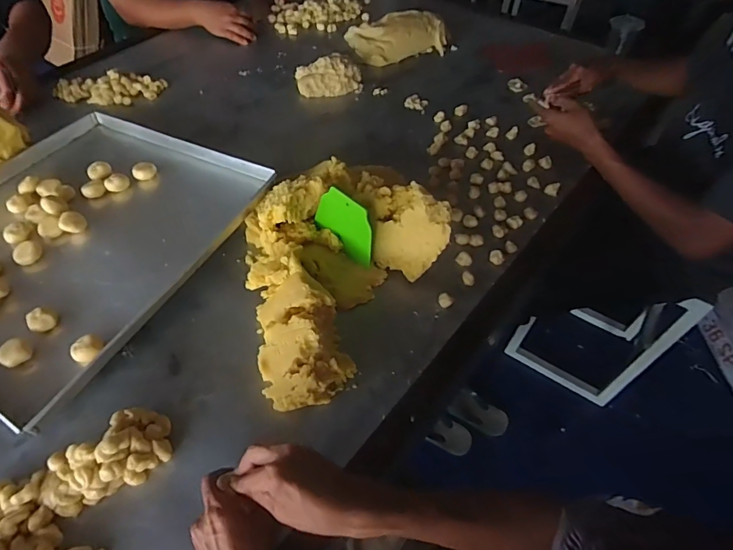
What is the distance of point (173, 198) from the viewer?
756 millimetres

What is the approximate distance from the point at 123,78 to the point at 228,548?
0.979 meters

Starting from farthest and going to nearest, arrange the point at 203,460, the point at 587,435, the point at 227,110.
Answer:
1. the point at 587,435
2. the point at 227,110
3. the point at 203,460

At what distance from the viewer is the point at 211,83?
1.013 m

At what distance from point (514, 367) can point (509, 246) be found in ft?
2.281

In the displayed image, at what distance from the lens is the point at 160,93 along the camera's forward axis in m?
0.980

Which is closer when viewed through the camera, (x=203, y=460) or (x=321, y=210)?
(x=203, y=460)

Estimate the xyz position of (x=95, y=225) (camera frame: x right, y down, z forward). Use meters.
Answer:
(-0.448, -0.082, 0.716)

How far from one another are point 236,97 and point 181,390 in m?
0.679

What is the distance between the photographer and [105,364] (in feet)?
1.842

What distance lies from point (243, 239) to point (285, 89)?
17.79 inches

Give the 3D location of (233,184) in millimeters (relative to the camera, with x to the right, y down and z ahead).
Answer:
(-227, -153, 753)

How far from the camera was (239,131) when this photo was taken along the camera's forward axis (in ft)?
2.922

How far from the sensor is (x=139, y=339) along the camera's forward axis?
0.607m

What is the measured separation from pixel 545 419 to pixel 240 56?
48.65 inches

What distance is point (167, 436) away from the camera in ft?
1.712

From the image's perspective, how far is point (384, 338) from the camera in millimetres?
633

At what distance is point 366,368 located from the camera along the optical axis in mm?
601

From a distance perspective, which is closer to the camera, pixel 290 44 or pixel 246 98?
pixel 246 98

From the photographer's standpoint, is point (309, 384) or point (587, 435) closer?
point (309, 384)

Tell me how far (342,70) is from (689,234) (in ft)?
2.366

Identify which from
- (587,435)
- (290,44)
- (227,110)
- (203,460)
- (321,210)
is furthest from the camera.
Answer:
(587,435)

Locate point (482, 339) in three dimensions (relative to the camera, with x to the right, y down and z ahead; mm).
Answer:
(331, 186, 1321)
